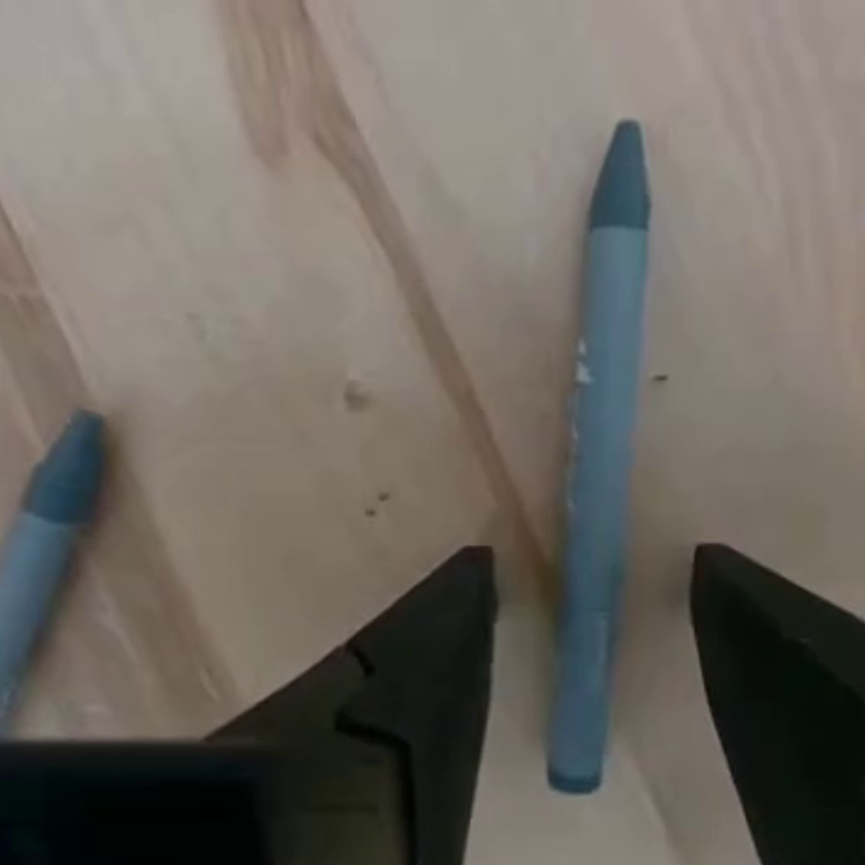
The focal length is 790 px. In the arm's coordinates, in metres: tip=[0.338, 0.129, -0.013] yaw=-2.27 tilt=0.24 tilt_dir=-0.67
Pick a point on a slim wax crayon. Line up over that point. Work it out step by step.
Slim wax crayon: at (598, 464)
Spot straight below the gripper: (588, 576)
Offset right in the picture ≈ 0.000 m
Offset up in the picture ≈ 0.017 m
Picture right, in the arm's axes = (cos(yaw), sin(yaw)) = (cos(-2.27), sin(-2.27)) = (-0.644, -0.765)
Picture up, in the arm's axes = (-sin(yaw), cos(yaw)) = (0.765, -0.644)
Move = offset right · picture right + offset up · picture up = 0.000 · (-0.644, -0.765) + 0.017 · (0.765, -0.644) = (0.013, -0.011) m
Target = tip + move = (0.338, 0.129) + (0.013, -0.011) = (0.351, 0.118) m
Distance to move = √(0.013² + (-0.011)²) = 0.017 m
Lined up already (within 0.02 m)? 0.017 < 0.02, so yes
